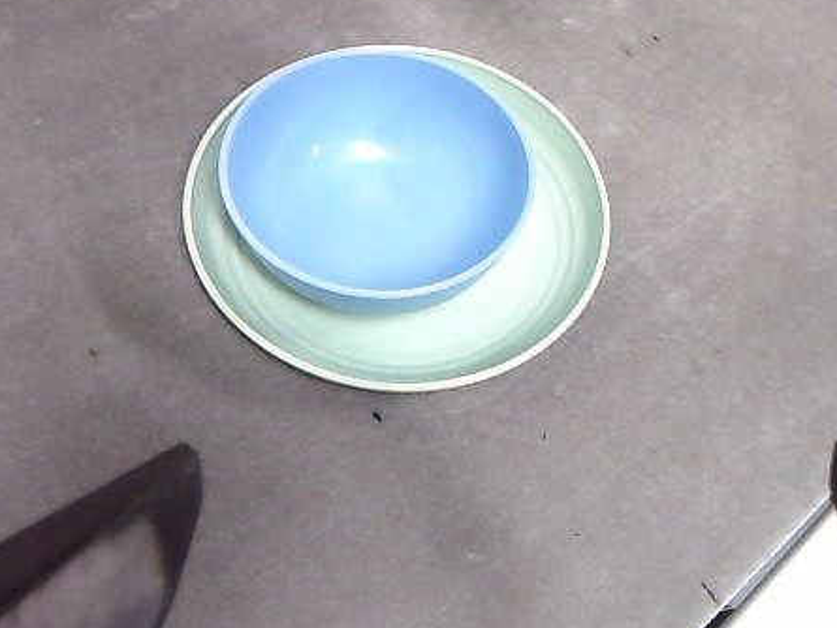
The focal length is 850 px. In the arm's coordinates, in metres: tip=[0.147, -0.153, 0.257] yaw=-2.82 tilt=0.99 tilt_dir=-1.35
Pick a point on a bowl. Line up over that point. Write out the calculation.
Bowl: pixel (373, 172)
Where the gripper would land: below the picture
Error right in the picture: about -0.045 m
Error up in the picture: about 0.243 m
Picture right, in the arm's axes = (cos(yaw), sin(yaw)) = (cos(-2.82), sin(-2.82)) = (-0.949, -0.316)
Picture up, in the arm's axes = (-sin(yaw), cos(yaw)) = (0.316, -0.949)
Move = error right * picture right + error up * picture up = -0.045 * (-0.949, -0.316) + 0.243 * (0.316, -0.949) = (0.119, -0.216) m
Goal = tip + move = (0.147, -0.153) + (0.119, -0.216) = (0.266, -0.369) m
Distance to move = sqrt(0.119^2 + (-0.216)^2) = 0.247 m
Lined up before the move (within 0.02 m)? 0.247 >= 0.02, so no
